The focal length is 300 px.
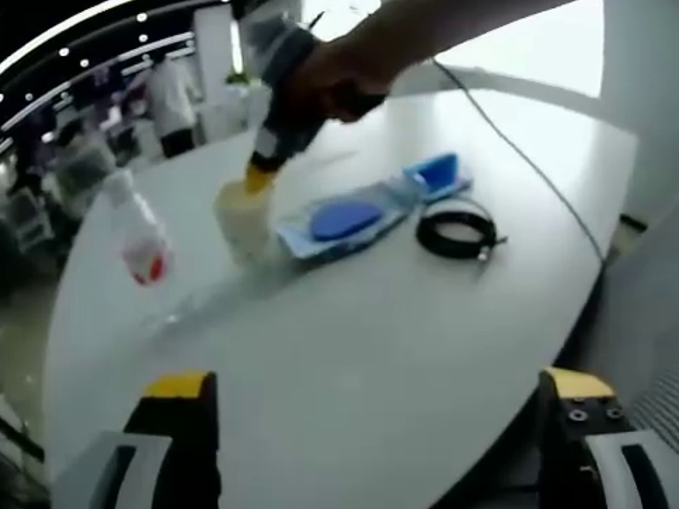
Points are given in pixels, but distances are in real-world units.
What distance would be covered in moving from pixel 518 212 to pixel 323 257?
306 millimetres

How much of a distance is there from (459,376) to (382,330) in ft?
0.274

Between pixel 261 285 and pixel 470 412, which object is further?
pixel 261 285

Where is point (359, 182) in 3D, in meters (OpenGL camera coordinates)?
(0.036, 0.130, -0.533)

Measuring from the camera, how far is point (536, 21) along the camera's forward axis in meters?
1.369

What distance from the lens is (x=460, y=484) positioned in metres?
0.148

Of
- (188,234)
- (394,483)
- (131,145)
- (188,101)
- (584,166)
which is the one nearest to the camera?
(394,483)

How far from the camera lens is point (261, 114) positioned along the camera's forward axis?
1.566 m

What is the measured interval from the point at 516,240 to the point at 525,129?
0.716 meters

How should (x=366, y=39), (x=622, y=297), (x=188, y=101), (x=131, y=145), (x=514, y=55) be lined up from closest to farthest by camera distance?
1. (x=366, y=39)
2. (x=622, y=297)
3. (x=514, y=55)
4. (x=188, y=101)
5. (x=131, y=145)

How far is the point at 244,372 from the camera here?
24.8cm

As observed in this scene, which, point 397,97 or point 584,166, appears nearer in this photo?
point 584,166

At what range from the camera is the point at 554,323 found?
23.5 centimetres

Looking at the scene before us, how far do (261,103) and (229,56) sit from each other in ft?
14.036

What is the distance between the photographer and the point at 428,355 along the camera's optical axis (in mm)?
240

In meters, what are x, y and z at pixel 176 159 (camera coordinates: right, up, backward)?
(-0.588, 0.330, -0.908)

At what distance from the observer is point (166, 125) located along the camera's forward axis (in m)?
2.167

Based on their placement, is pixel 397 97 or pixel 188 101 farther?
pixel 188 101

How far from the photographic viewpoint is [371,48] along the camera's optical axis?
0.182 meters

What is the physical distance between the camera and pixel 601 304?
0.769ft

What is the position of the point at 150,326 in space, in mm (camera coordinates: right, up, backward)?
(-230, -85, -301)

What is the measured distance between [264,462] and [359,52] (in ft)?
1.029

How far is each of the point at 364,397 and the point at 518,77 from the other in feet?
8.508
